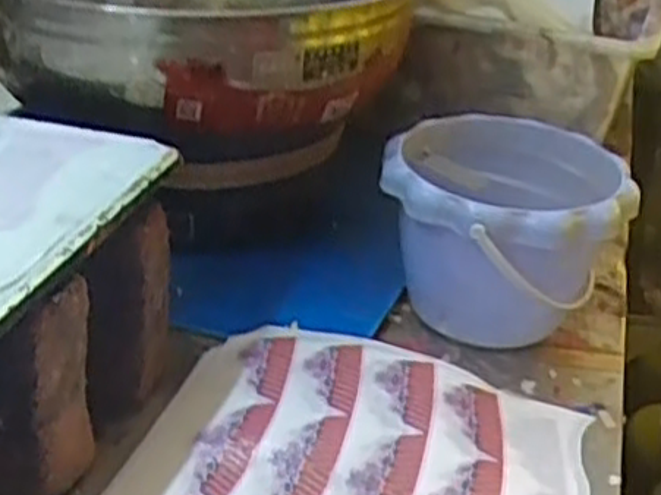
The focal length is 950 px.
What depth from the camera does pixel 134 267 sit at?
50.3cm

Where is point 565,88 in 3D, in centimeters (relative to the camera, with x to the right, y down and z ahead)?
(22.0, -14.9, 89.9)

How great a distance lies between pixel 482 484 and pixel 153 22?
327mm

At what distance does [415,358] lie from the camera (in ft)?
1.972

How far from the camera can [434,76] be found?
92.8 centimetres

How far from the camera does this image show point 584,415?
0.586 m

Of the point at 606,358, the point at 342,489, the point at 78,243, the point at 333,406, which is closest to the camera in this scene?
the point at 78,243

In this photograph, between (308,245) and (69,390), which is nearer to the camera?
(69,390)

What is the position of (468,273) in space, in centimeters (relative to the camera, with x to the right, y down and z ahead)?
(8.7, 1.6, 60.5)

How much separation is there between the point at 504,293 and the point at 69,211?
0.287m

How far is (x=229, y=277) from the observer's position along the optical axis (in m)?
0.690

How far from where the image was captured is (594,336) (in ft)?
2.229

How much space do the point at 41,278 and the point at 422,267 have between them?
28.2 centimetres

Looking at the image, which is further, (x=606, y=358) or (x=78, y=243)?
(x=606, y=358)

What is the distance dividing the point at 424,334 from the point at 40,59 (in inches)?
12.18

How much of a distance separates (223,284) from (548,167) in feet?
0.829

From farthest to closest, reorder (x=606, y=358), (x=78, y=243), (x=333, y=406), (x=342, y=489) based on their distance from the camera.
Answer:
1. (x=606, y=358)
2. (x=333, y=406)
3. (x=342, y=489)
4. (x=78, y=243)

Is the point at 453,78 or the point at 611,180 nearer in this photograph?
the point at 611,180

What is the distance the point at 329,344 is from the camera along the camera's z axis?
0.615 m

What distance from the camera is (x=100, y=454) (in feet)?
1.718

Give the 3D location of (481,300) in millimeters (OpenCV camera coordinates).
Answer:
(99, 35, 625)

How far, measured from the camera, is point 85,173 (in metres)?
0.497

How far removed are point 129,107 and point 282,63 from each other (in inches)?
3.86
